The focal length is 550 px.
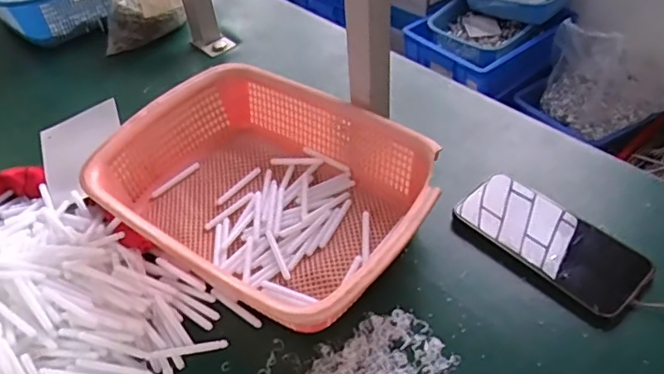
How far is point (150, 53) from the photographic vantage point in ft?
2.539

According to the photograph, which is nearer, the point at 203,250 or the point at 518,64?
the point at 203,250

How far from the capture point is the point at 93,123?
0.589 metres

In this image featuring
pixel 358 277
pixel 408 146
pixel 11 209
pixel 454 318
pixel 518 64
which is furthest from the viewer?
pixel 518 64

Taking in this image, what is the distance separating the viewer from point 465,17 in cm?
147.1

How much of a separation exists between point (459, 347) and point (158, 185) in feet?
1.102

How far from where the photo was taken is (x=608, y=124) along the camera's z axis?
4.334ft

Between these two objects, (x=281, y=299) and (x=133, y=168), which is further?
(x=133, y=168)

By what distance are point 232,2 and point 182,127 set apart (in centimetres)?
32.9

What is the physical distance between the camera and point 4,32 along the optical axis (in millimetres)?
823

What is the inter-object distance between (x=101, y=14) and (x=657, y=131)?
1.223 metres

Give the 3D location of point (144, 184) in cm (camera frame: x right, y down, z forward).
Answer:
(-18.9, -0.3, 55.2)

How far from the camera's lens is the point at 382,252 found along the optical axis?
1.345 ft

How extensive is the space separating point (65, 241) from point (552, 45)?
1.192m

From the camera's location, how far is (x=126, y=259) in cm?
49.1

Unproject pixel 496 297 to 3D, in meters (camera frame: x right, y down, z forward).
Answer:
(0.138, 0.093, 0.458)

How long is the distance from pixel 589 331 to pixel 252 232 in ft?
0.976

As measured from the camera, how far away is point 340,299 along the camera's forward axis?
38.8 cm

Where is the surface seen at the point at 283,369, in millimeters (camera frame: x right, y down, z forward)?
(-38, 144, 430)

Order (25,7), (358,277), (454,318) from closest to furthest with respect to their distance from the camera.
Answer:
(358,277), (454,318), (25,7)

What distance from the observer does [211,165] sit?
58.2 cm

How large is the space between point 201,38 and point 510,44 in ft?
3.002
